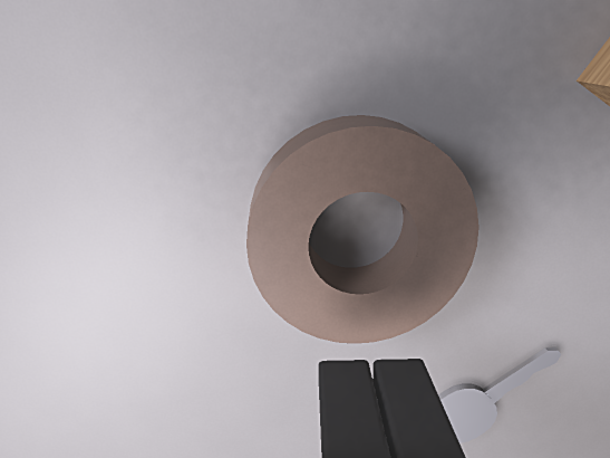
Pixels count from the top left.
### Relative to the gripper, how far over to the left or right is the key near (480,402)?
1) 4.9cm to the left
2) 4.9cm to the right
2) 4.9cm to the right

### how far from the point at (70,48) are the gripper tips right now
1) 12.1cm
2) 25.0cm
1) 12.1cm

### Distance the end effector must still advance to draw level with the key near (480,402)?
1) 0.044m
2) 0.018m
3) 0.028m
1) 0.044m

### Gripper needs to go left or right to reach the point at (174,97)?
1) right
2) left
2) left

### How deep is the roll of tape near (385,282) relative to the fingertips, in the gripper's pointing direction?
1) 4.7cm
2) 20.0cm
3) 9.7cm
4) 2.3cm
4) 2.3cm

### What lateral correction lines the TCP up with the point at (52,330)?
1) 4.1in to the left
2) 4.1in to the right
1) 4.1in to the left

